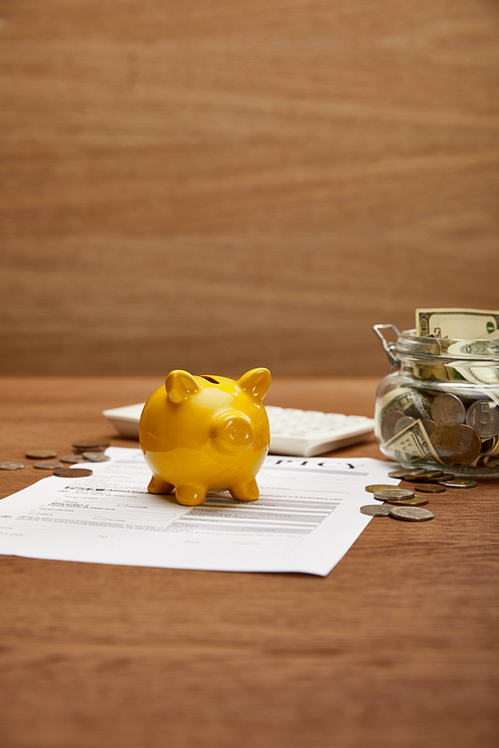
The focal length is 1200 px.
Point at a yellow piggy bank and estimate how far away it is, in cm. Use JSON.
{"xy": [206, 435], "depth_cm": 64.6}
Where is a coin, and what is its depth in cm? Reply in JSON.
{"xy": [411, 514], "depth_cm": 63.6}
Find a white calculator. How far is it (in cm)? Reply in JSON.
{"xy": [282, 429], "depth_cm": 83.8}
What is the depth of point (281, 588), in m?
0.533
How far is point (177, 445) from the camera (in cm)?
64.9
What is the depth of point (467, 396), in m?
0.719
